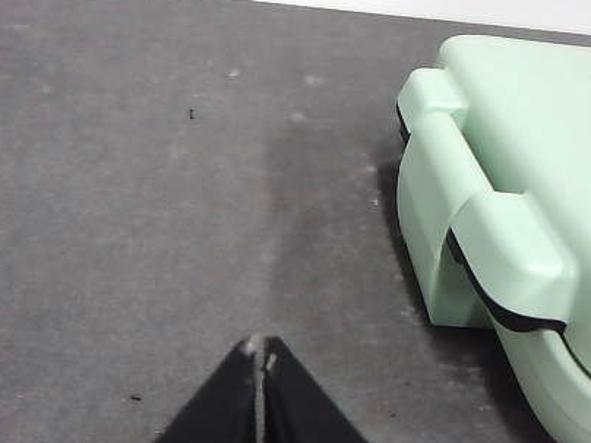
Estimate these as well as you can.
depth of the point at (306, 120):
47 cm
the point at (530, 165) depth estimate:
27 cm
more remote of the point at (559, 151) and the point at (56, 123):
the point at (56, 123)
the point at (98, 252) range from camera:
32 cm
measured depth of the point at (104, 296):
30 cm
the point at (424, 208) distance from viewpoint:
30 cm
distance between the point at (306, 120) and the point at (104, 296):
22 cm
